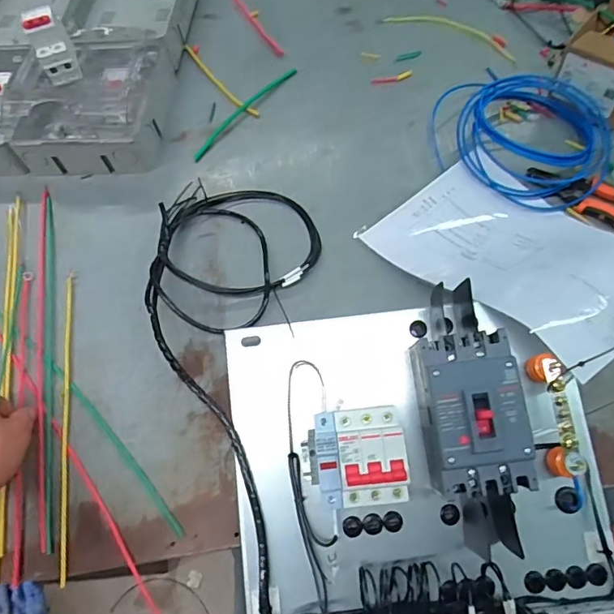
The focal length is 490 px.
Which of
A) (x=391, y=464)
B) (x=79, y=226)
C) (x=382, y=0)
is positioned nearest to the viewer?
(x=391, y=464)

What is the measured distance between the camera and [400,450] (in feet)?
1.28

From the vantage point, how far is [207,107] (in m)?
0.72

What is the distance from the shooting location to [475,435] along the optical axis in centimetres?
38.8

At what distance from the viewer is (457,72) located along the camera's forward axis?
714mm

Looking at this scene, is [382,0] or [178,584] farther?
[178,584]

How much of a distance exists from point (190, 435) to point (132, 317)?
160 mm

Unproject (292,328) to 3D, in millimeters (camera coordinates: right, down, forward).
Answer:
(-14, 20, 478)

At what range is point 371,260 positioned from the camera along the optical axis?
0.57 m

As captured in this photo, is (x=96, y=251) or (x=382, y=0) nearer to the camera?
(x=96, y=251)

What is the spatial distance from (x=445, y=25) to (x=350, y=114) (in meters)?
0.24

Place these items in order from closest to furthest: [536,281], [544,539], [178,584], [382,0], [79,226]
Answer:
1. [544,539]
2. [536,281]
3. [79,226]
4. [382,0]
5. [178,584]

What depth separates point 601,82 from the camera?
606 millimetres

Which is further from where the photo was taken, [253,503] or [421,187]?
[421,187]

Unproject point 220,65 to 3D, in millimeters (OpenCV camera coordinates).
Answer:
(-134, -375, 760)

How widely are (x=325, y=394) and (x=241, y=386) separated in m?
0.08

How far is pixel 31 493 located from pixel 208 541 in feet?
0.60

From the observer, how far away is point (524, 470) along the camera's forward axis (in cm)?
39.5

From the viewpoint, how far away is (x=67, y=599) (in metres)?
0.97

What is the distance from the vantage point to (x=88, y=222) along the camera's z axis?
2.101 feet

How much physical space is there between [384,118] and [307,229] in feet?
0.72

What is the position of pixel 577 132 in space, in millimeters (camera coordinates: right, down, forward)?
(348, -225, 626)

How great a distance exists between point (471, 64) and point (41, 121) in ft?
1.99
